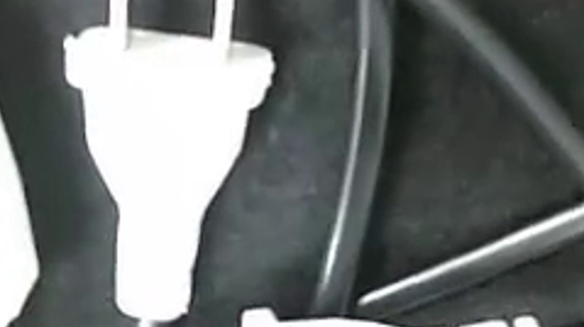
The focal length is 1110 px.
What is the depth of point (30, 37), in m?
0.143
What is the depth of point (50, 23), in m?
0.142
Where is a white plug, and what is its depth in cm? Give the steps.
Pixel: (169, 98)
Opposite edges: (81, 93), (240, 150)
Span in the image = √((240 - 81)² + (150 - 93)²) = 169 px
Actual span ≈ 2.0 cm
Depth = focal length × actual span / span in the image = 1110 × 2.0 / 169 = 13.1 cm
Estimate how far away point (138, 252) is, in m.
0.145
